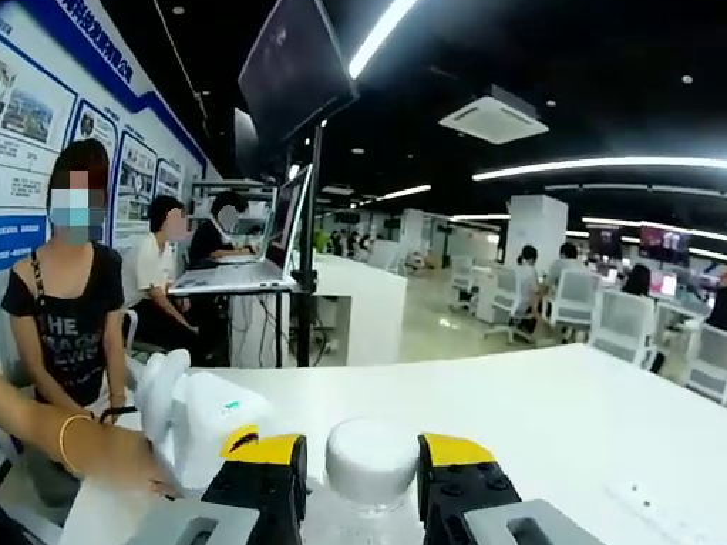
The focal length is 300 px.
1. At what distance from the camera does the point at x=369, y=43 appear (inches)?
75.6 in
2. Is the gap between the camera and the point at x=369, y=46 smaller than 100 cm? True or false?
false
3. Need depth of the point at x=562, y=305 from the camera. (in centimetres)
249.5 cm
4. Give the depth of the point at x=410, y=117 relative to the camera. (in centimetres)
367.3 cm
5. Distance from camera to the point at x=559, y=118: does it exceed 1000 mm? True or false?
true
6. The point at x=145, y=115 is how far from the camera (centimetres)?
214.8 cm
